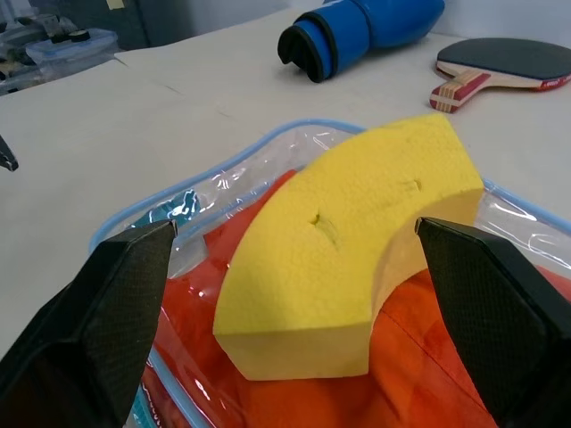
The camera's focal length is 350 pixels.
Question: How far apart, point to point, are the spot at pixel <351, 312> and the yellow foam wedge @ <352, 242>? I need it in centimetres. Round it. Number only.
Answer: 2

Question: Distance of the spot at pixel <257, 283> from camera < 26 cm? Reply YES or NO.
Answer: YES

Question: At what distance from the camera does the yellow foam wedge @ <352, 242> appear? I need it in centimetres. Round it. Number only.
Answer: 12

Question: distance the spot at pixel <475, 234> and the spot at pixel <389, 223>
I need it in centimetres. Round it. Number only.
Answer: 4

